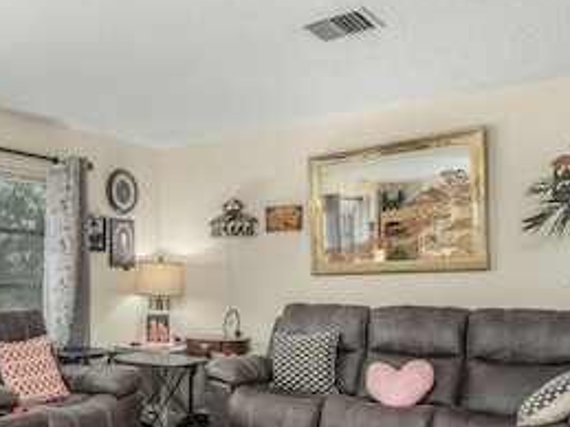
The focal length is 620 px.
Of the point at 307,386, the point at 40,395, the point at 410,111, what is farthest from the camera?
the point at 410,111

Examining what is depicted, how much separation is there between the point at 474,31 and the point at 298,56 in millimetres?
834

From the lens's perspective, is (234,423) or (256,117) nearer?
(234,423)

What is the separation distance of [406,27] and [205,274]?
2.74 meters

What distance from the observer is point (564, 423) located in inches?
129

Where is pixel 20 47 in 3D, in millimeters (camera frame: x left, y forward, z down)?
(1368, 3129, -872)

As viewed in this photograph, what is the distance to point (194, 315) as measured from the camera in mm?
5428

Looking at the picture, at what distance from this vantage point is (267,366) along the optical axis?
4276 mm

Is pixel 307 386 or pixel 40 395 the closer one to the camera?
pixel 40 395

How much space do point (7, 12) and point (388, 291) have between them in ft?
10.3

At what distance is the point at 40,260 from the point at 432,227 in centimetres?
279

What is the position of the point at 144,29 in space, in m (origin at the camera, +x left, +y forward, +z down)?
(0.70, 3.08, -0.89)

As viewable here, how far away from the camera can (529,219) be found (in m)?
4.35

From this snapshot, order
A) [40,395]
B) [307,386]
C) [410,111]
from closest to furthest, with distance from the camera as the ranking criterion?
[40,395] → [307,386] → [410,111]

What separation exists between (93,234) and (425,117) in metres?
2.54

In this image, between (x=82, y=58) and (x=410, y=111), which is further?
(x=410, y=111)

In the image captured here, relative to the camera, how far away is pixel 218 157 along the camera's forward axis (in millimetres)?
5471

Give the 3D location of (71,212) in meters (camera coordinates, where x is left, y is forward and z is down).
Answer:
(1.59, 4.47, -0.02)

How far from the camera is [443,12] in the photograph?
10.7 feet

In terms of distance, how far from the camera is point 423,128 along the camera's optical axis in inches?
186

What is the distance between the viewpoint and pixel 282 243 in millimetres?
5104

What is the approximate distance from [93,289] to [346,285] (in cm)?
196

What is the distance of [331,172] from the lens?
4947 mm
